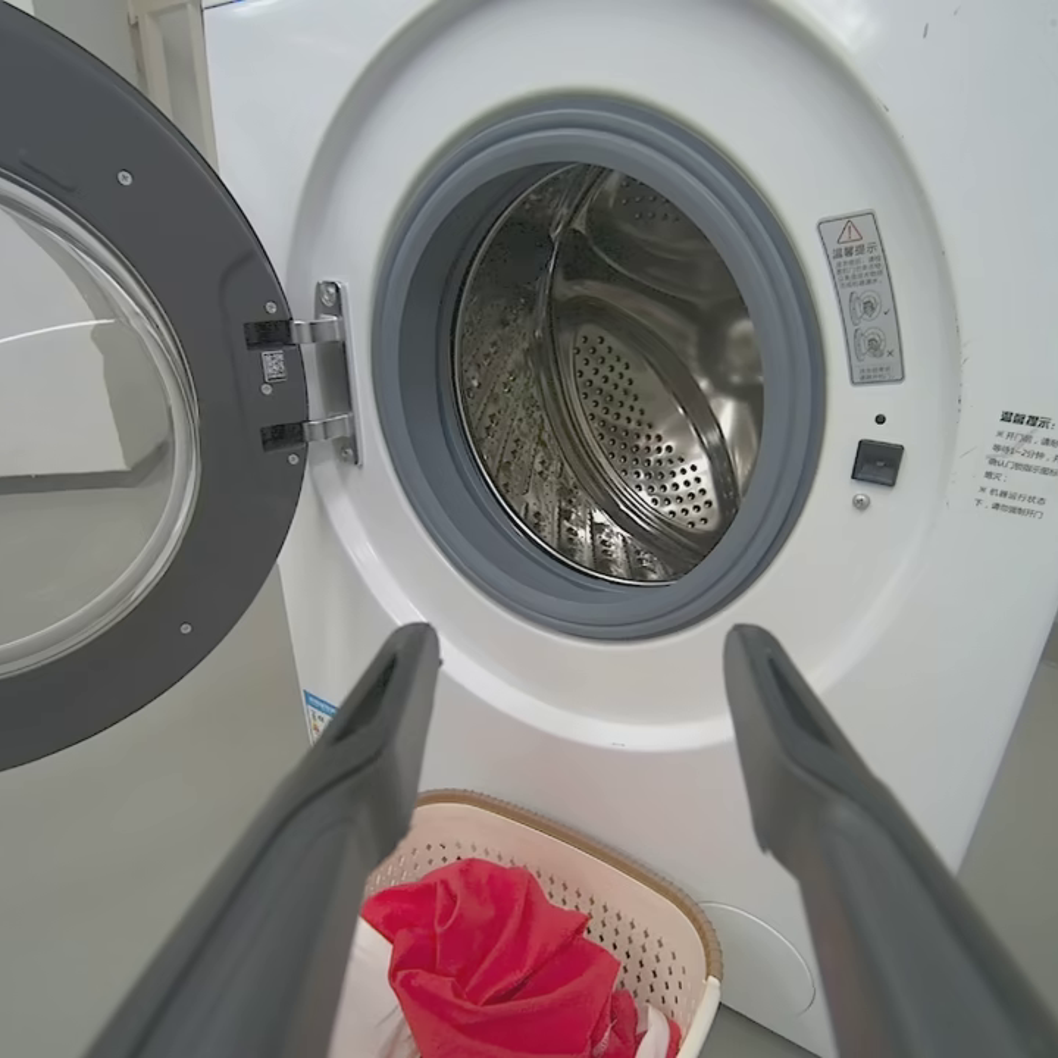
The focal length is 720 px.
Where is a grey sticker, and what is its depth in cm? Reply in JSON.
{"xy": [848, 232], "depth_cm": 34.8}
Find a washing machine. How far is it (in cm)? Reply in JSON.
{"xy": [613, 350], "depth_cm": 85.2}
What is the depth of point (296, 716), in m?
0.94
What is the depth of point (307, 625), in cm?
69.8
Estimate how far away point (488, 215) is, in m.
0.52
